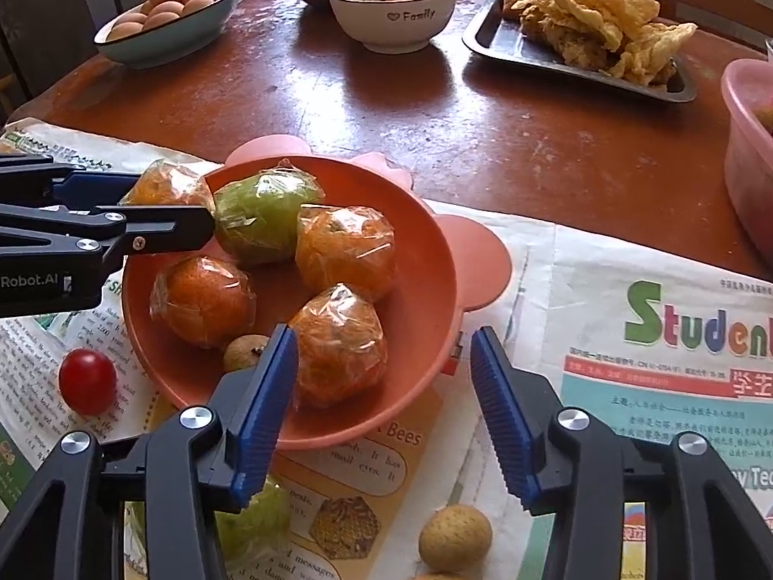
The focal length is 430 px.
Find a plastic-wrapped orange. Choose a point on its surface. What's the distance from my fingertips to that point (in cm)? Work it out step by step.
Where the fingertips would meet: at (386, 349), depth ≈ 12.9 cm
Plastic-wrapped orange: at (344, 246), depth ≈ 15.8 cm
Forward = object depth - fingertip depth = 15.8 - 12.9 = 2.9 cm
Right of the fingertips ≈ -1.6 cm
Down from the fingertips ≈ -3.1 cm
Total distance = √(forward² + right² + down²) = √(2.9² + (-1.6)² + (-3.1)²) = 4.5 cm
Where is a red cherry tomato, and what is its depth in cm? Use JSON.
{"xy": [86, 376], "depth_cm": 14.1}
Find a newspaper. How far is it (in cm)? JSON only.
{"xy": [659, 342], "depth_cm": 15.2}
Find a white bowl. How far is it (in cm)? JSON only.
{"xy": [389, 27], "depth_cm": 30.9}
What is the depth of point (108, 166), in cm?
26.7
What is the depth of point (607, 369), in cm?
15.1
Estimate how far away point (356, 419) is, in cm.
13.0
